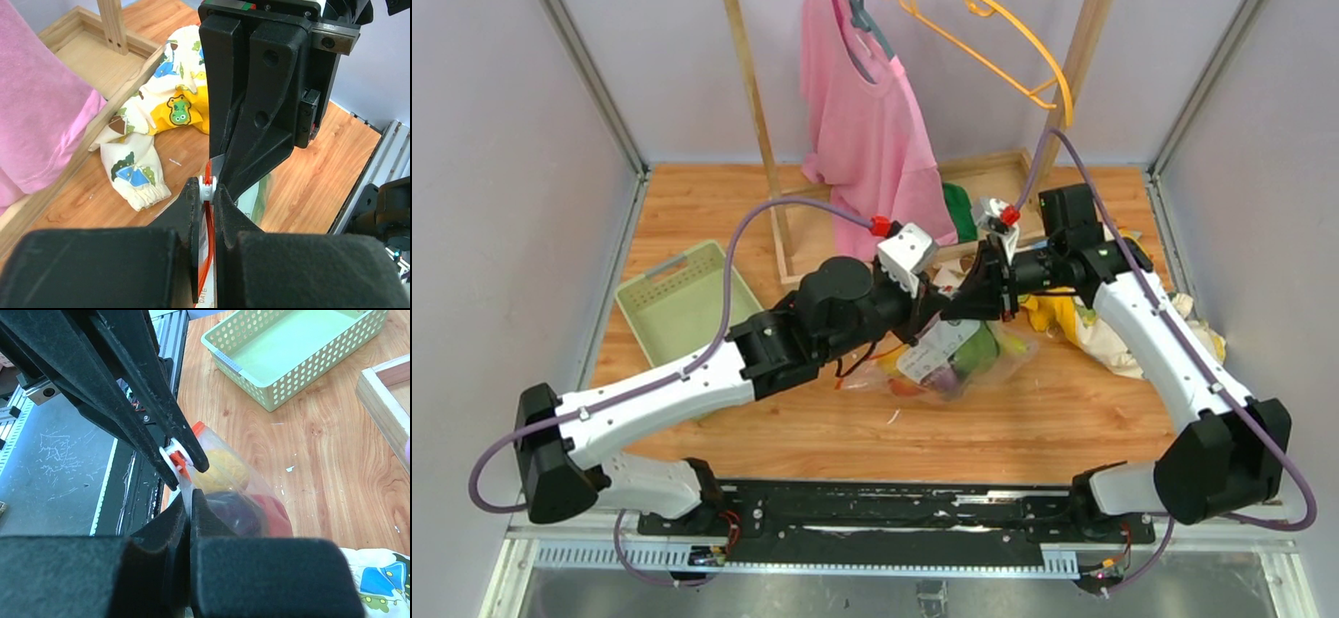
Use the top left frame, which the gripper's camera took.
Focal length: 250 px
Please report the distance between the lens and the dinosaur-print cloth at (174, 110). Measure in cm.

47.4 cm

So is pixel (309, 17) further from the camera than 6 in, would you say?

no

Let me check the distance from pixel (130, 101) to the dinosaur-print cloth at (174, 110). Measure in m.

0.085 m

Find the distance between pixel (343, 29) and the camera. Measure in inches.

4.2 in

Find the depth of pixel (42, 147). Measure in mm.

228 mm

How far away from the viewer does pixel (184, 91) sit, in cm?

46.9 cm

